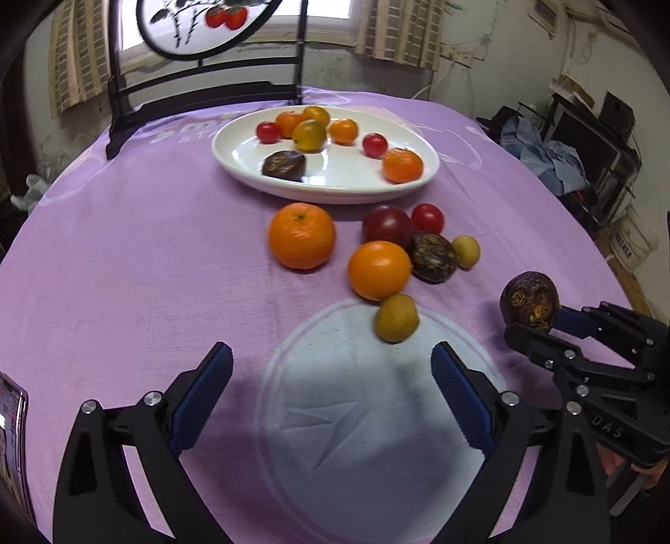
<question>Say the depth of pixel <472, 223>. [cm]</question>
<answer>23.9 centimeters.</answer>
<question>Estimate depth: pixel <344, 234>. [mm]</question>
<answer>202 millimeters.</answer>
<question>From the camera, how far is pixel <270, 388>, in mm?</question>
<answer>126 millimeters.</answer>
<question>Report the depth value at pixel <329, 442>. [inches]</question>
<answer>4.4 inches.</answer>
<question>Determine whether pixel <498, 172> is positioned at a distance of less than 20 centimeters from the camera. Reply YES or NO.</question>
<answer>NO.</answer>
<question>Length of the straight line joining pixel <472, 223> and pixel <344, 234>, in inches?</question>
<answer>5.7 inches.</answer>
